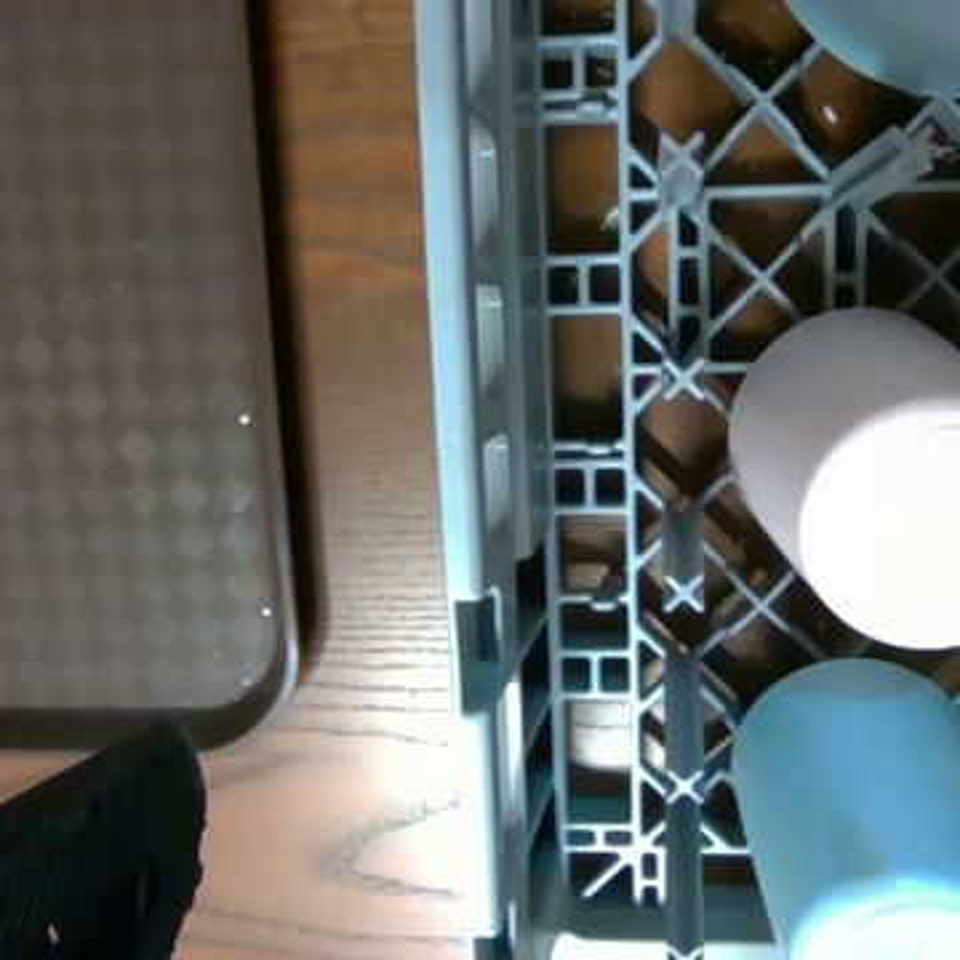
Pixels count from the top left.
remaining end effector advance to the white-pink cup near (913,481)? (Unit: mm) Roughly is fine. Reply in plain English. Close to 88 millimeters.
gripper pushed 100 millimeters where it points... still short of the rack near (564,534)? yes
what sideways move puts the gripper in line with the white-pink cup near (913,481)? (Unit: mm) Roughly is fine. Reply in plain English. 61 millimeters to the right, approximately.
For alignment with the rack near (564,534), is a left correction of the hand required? yes
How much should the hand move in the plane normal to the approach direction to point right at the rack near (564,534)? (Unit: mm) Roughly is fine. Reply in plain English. You'd move 18 millimeters to the left and 73 millimeters down.
